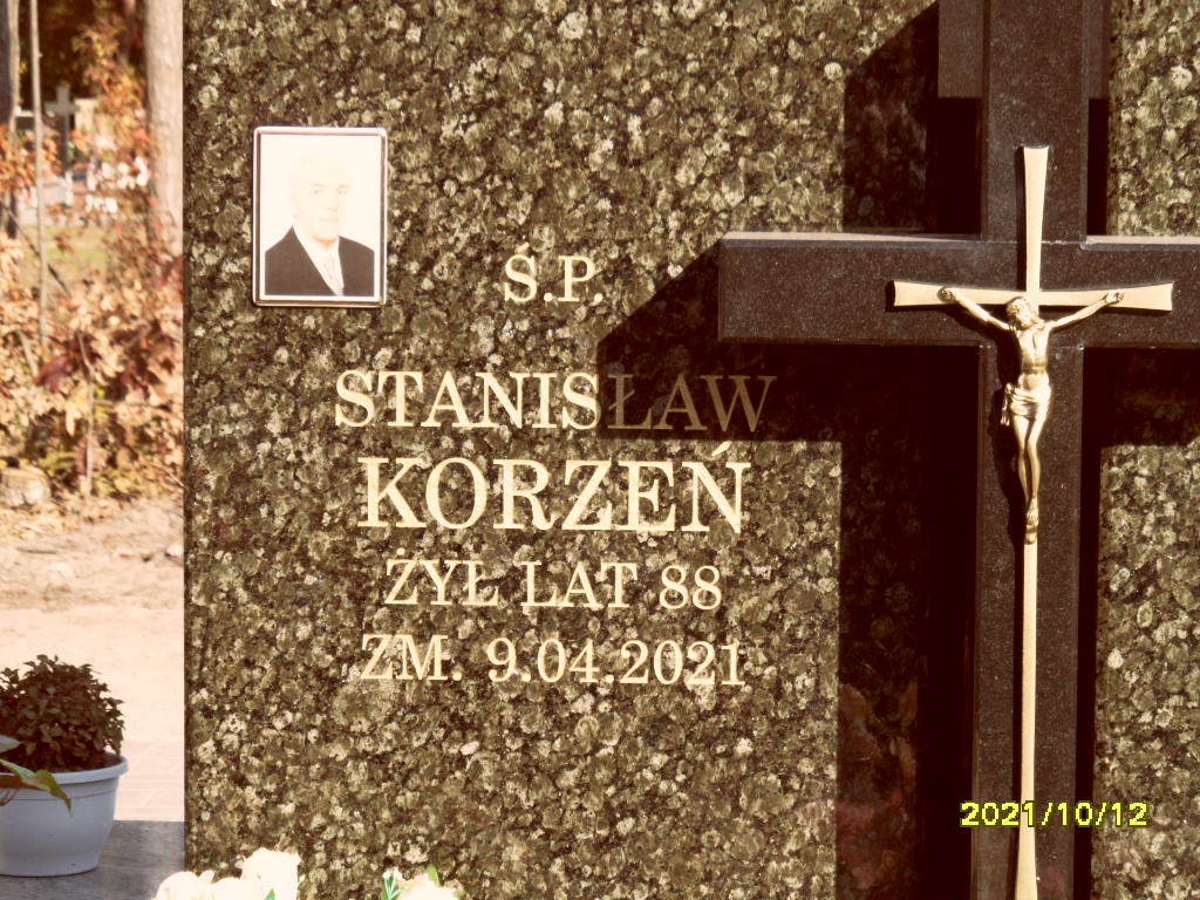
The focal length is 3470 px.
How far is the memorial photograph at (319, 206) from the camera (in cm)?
303.0
